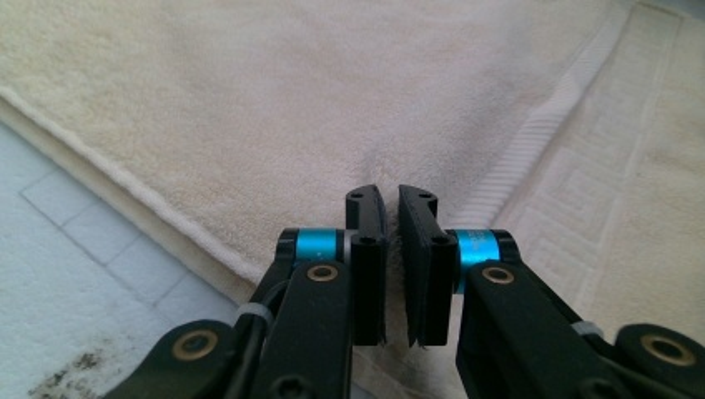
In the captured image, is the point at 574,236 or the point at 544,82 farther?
the point at 544,82

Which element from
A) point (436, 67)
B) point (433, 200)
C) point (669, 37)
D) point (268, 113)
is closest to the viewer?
point (433, 200)

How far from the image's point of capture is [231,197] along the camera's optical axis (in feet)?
0.46

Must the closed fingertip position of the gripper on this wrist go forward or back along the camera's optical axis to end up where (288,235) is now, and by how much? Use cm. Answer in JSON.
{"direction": "back", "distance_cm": 2.7}

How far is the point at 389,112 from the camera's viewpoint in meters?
0.17

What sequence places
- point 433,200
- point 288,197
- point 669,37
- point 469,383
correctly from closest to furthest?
point 469,383, point 433,200, point 288,197, point 669,37

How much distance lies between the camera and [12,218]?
0.414 feet

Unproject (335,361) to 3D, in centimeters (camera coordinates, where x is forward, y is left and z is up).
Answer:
(4.9, 0.2, -2.2)

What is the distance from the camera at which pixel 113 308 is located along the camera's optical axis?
0.11 m

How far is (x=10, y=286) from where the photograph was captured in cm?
11.4

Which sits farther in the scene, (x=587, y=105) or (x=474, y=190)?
(x=587, y=105)

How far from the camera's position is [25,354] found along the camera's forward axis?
105 millimetres

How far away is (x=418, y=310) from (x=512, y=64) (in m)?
0.18

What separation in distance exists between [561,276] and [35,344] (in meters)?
0.18

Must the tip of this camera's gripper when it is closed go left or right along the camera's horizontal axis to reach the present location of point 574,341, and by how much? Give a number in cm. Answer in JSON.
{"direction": "right", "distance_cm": 2.3}

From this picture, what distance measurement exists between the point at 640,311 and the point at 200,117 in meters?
0.20

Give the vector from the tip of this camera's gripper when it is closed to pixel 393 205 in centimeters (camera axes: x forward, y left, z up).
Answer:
(1.5, -0.5, 0.5)

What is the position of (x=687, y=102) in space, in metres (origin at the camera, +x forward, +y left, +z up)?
(0.216, -0.202, 0.059)

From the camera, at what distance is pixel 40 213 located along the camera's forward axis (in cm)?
12.8

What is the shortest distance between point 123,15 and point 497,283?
0.23 meters

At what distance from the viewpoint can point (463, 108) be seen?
17.5cm

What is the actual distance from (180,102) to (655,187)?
232mm

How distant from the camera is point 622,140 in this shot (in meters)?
0.19

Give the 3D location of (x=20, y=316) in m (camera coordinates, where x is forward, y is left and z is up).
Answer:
(0.110, 0.102, -0.036)

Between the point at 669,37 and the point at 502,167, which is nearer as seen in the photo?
the point at 502,167

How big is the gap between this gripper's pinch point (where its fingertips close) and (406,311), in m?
0.03

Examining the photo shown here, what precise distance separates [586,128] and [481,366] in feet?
0.57
